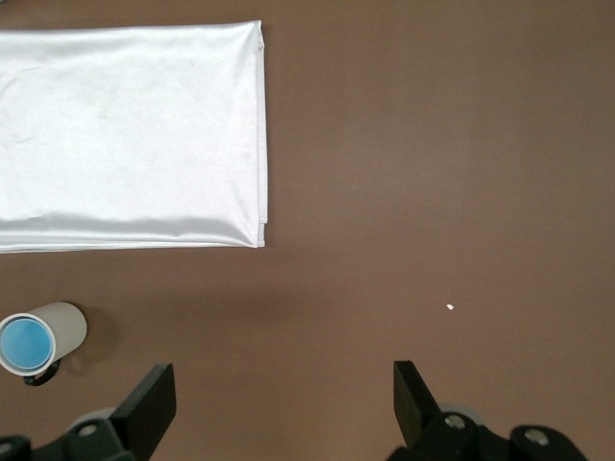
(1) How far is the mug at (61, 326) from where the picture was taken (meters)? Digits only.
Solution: 0.561
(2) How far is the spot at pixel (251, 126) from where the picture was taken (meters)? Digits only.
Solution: 0.584
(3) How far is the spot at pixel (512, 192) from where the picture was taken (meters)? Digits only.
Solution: 0.581
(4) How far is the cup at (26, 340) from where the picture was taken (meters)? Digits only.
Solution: 0.545
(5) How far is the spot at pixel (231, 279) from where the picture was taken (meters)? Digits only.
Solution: 0.609
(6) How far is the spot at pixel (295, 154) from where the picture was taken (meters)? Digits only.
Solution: 0.591
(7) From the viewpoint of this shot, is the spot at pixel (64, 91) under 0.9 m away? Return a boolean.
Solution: true
